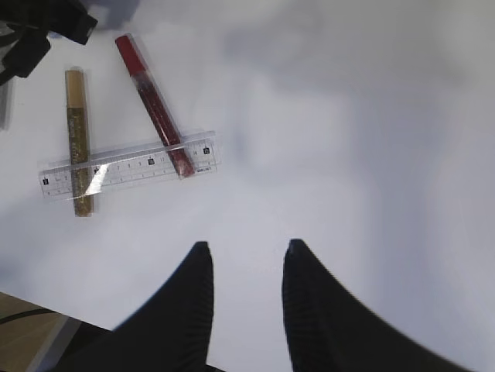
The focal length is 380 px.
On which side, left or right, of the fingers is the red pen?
left
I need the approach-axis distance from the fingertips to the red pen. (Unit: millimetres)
227
